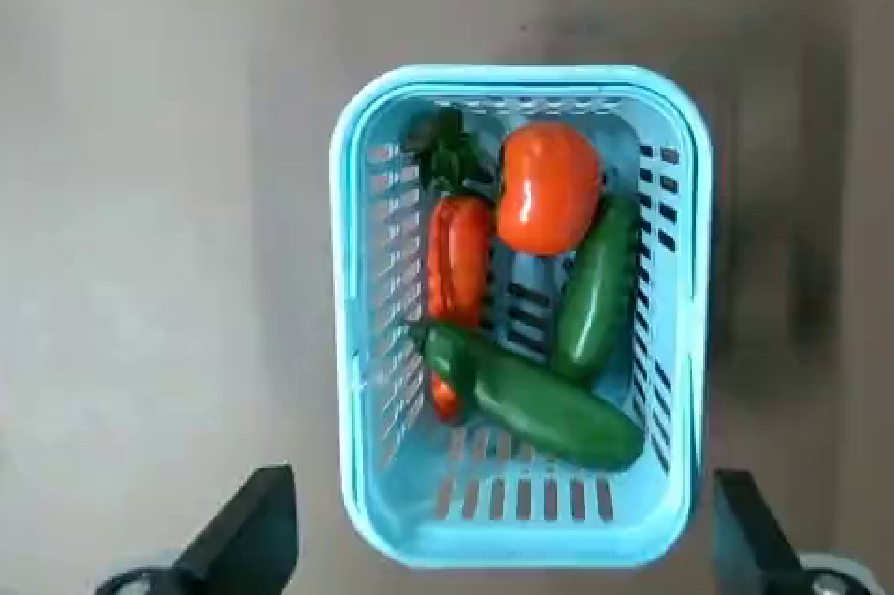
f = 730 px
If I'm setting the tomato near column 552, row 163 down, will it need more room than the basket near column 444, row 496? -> no
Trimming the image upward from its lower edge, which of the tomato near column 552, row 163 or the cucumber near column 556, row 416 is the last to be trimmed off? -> the tomato
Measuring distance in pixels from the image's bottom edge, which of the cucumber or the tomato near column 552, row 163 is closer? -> the cucumber
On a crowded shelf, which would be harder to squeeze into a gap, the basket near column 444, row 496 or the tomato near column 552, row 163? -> the basket
